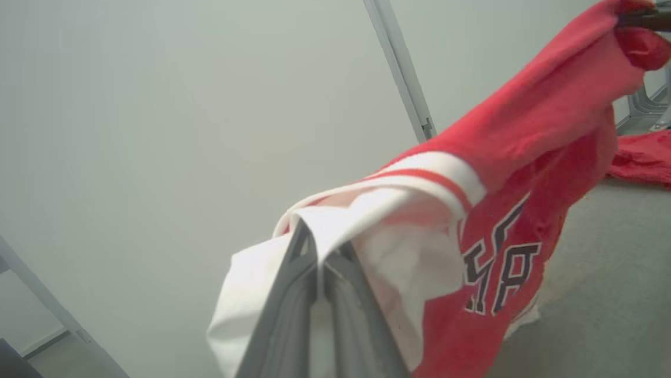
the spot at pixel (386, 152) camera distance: 31.1 inches.
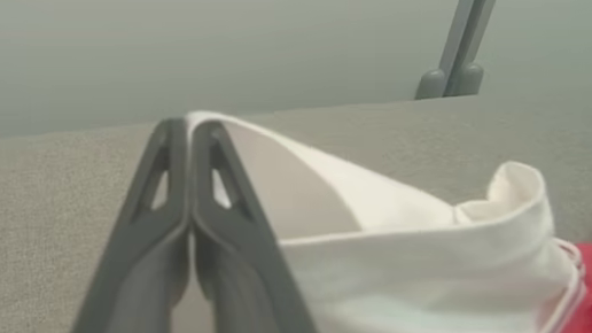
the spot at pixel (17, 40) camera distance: 23.8 inches.
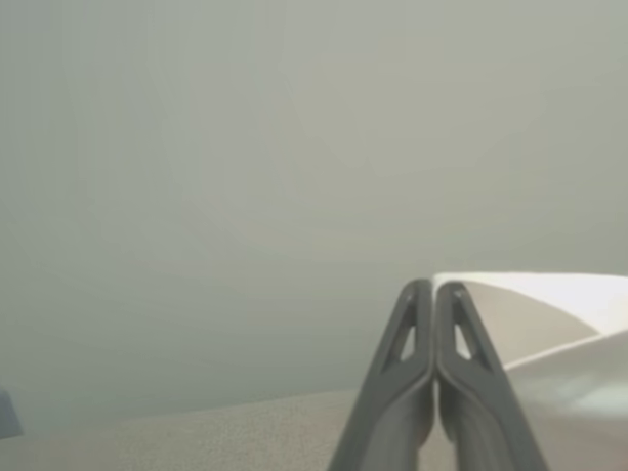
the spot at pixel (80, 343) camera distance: 28.5 inches.
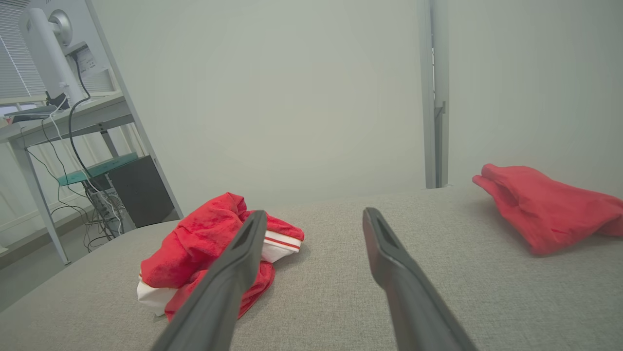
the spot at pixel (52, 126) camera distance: 38.3 inches.
